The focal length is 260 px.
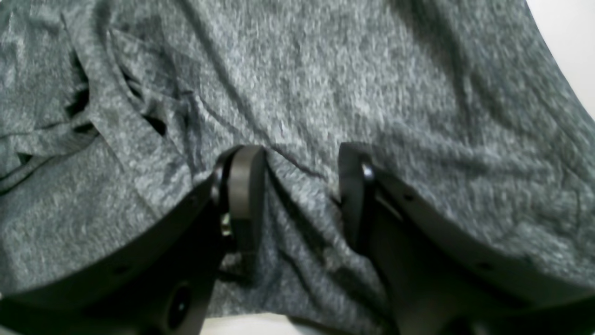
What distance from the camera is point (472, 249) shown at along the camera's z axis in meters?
0.057

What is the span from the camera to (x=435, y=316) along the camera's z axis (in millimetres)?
62

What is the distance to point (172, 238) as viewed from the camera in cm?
6.4

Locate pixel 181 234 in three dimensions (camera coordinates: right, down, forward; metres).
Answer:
(-0.030, 0.017, 0.066)

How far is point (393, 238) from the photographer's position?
0.077 metres

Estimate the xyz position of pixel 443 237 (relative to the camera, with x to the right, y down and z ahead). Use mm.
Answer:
(35, 17, 61)

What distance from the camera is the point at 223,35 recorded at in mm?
129

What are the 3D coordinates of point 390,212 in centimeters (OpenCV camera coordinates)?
(2.8, 1.4, 7.8)

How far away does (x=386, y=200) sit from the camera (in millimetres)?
81

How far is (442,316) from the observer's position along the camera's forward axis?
6.0 cm

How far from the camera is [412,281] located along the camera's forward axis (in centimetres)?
6.9

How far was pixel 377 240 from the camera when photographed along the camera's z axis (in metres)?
0.086
